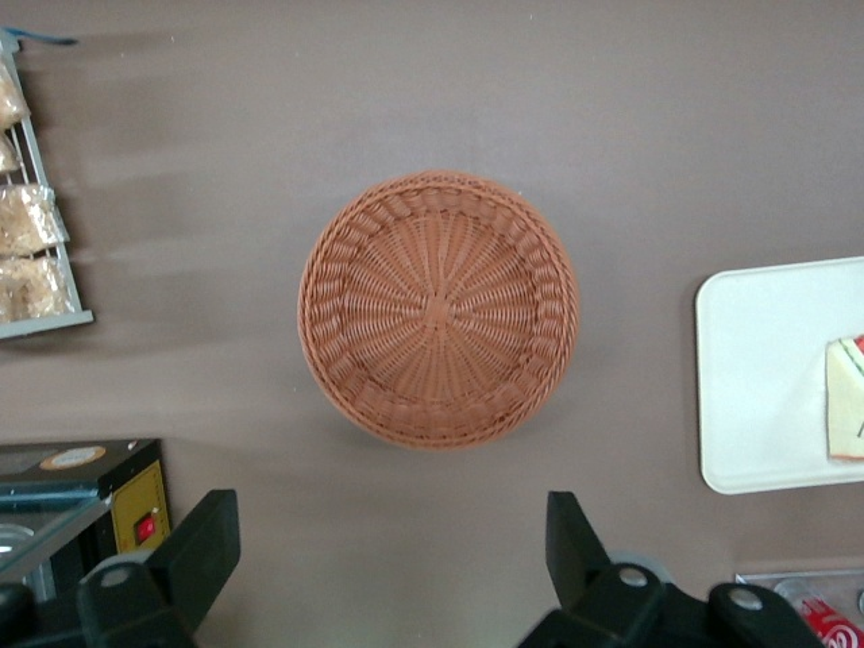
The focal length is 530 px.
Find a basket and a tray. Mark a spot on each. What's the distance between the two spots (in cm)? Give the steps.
Basket: at (438, 307), depth: about 58.5 cm
Tray: at (758, 378), depth: about 60.7 cm
Difference in the image plane: about 38.2 cm
Depth difference = 60.7 - 58.5 = 2.2 cm
Total distance = sqrt(difference in the image plane^2 + depth difference^2) = sqrt(38.2^2 + 2.2^2) = 38.3 cm
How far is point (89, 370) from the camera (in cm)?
61.6
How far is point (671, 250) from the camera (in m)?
0.586
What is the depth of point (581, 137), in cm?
56.8
